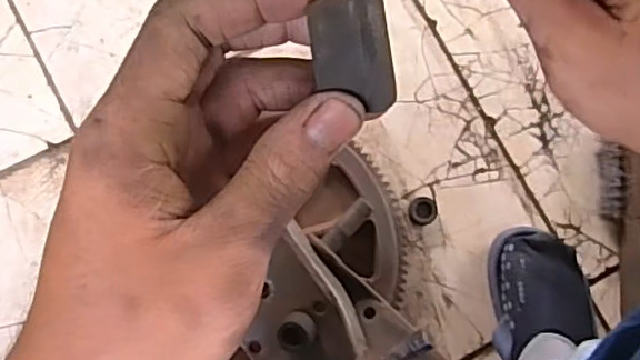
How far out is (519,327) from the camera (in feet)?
2.193

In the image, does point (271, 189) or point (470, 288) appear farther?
point (470, 288)

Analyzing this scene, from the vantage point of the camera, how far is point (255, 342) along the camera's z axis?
64.3 centimetres

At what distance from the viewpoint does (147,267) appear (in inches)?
6.84

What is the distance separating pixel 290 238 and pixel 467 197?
0.796 ft

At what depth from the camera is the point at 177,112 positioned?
0.603 feet

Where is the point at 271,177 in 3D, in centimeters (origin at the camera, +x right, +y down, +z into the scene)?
(-1.3, -0.1, 17.8)

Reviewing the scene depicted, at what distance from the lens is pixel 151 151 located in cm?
17.7

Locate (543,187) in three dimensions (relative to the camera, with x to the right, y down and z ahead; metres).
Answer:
(0.250, 0.008, 0.759)

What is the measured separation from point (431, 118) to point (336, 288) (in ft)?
0.801

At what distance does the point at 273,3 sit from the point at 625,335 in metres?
0.413

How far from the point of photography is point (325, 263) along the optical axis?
63.8 cm

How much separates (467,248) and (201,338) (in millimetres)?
596

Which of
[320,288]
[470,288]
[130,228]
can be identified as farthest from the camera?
[470,288]

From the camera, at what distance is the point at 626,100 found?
0.210m

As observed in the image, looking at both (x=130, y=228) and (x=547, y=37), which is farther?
(x=547, y=37)

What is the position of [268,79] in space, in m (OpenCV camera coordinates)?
(-0.016, -0.032, 0.215)

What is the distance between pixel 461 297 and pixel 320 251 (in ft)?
0.597

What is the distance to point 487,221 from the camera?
0.749m

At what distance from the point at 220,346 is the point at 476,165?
61.4 centimetres

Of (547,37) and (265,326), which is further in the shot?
(265,326)

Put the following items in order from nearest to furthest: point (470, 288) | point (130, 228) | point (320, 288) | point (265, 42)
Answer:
point (130, 228) → point (265, 42) → point (320, 288) → point (470, 288)

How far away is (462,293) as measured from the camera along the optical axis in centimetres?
72.8
